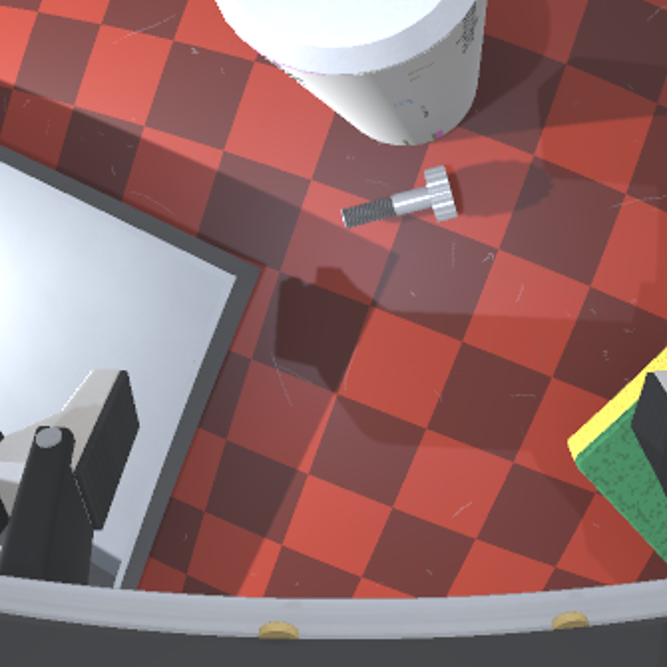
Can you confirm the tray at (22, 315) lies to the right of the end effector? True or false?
false
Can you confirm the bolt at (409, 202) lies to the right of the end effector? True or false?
true
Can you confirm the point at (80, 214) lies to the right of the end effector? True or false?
false
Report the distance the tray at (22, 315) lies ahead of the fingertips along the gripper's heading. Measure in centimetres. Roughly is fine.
About 14 cm.
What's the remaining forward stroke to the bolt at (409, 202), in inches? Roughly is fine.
That'd be 5 in.
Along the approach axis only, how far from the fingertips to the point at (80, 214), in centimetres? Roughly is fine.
15 cm along the approach axis.
